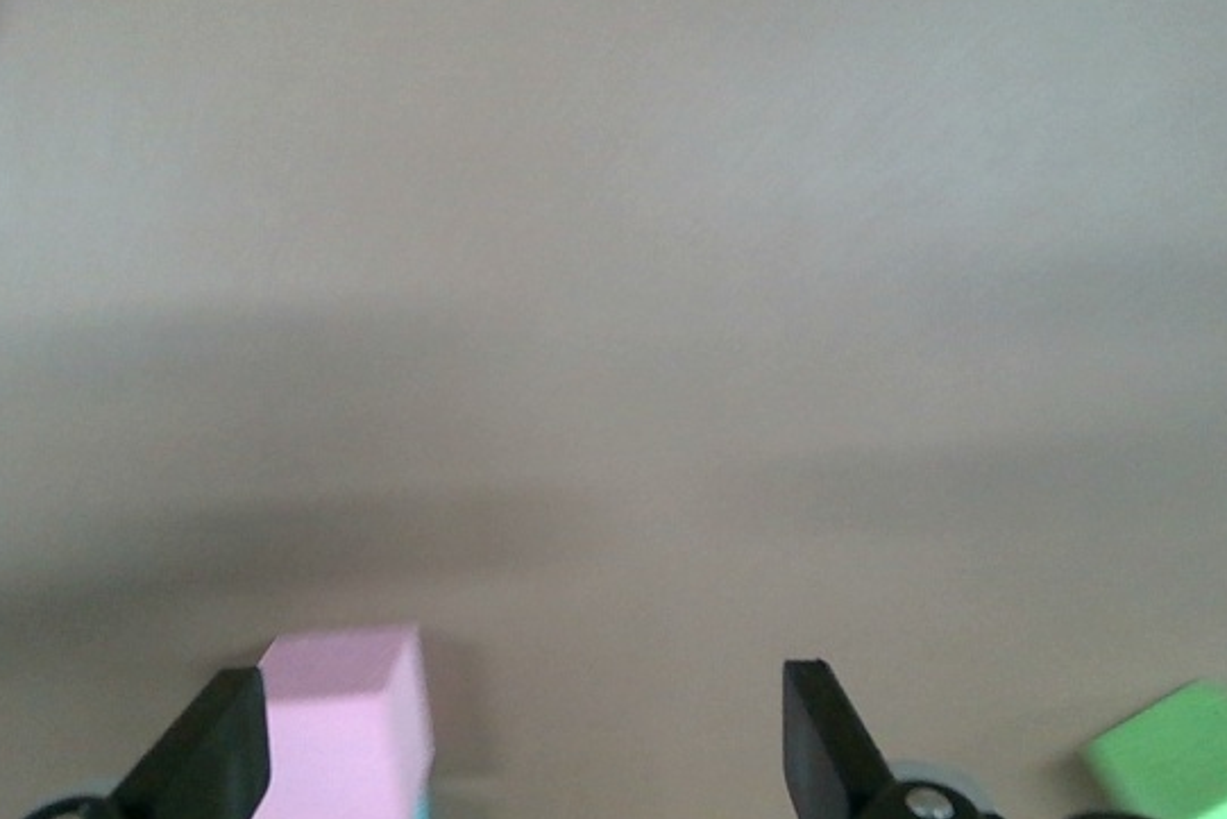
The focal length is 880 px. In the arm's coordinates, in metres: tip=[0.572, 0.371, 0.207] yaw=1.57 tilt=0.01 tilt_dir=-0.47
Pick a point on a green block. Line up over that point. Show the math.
Green block: at (1205, 779)
Where the gripper would land: (558, 432)
Offset right in the picture: about 0.262 m
Offset up in the picture: about -0.138 m
Picture right, in the arm's axes = (cos(yaw), sin(yaw)) = (cos(1.57), sin(1.57)) = (0.001, 1.000)
Picture up, in the arm's axes = (-sin(yaw), cos(yaw)) = (-1.000, 0.001)
Move = offset right * picture right + offset up * picture up = 0.262 * (0.001, 1.000) + (-0.138) * (-1.000, 0.001) = (0.138, 0.262) m
New position = tip + move = (0.572, 0.371) + (0.138, 0.262) = (0.710, 0.633) m
Distance to move = sqrt(0.138^2 + 0.262^2) = 0.296 m
Lined up to begin with (within 0.02 m)? 0.296 >= 0.02, so no
